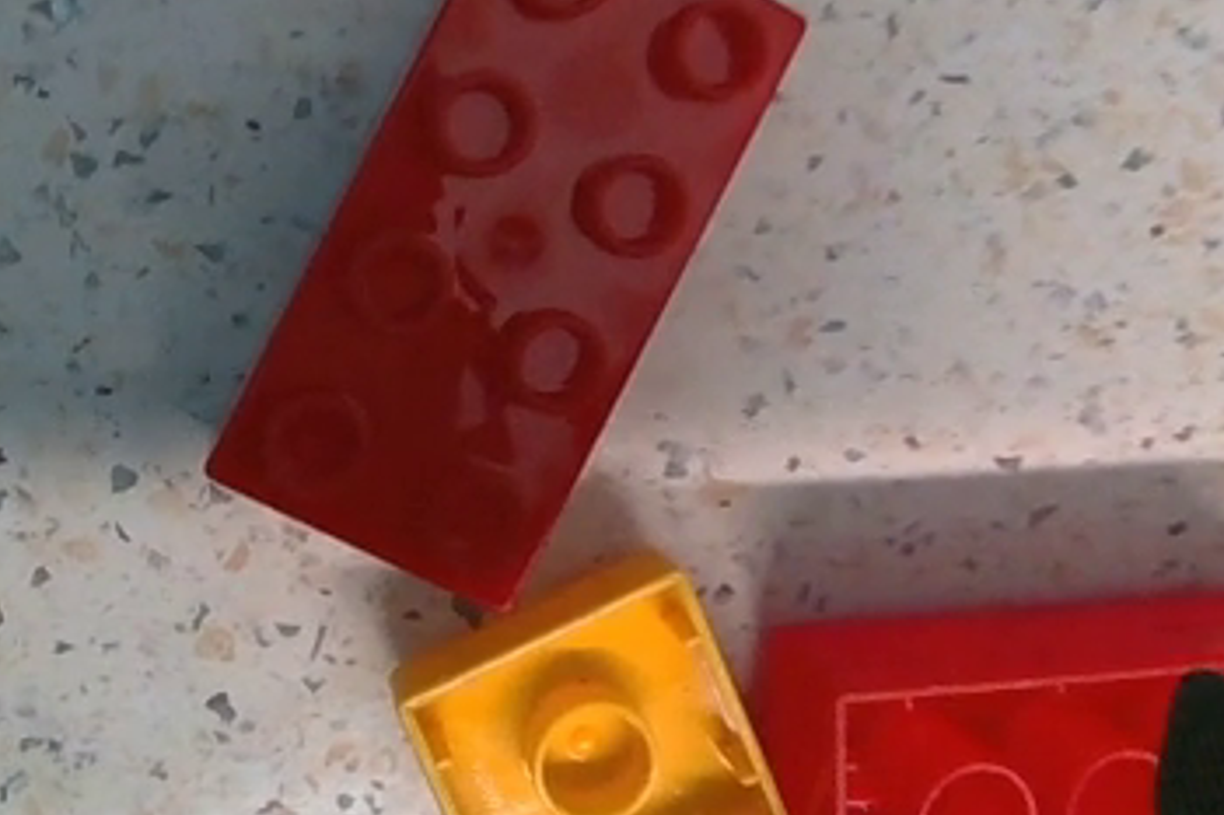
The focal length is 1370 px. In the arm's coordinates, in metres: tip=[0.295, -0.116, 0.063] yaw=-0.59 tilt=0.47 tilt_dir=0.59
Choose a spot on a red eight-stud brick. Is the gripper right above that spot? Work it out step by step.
Red eight-stud brick: pixel (505, 229)
Where the gripper would land: (448, 609)
Gap right in the image ≈ 0.005 m
Gap up in the image ≈ 0.035 m
Image right, in the arm's axes = (cos(yaw), sin(yaw)) = (cos(-0.59), sin(-0.59)) = (0.831, -0.556)
Image up, in the arm's axes = (-sin(yaw), cos(yaw)) = (0.556, 0.831)
Move = gap right × image right + gap up × image up = 0.005 × (0.831, -0.556) + 0.035 × (0.556, 0.831) = (0.024, 0.026) m
Target = tip + move = (0.295, -0.116) + (0.024, 0.026) = (0.319, -0.090) m
Distance to move = √(0.024² + 0.026²) = 0.035 m
Lined up (within 0.02 m)? 0.035 ≥ 0.02, so no
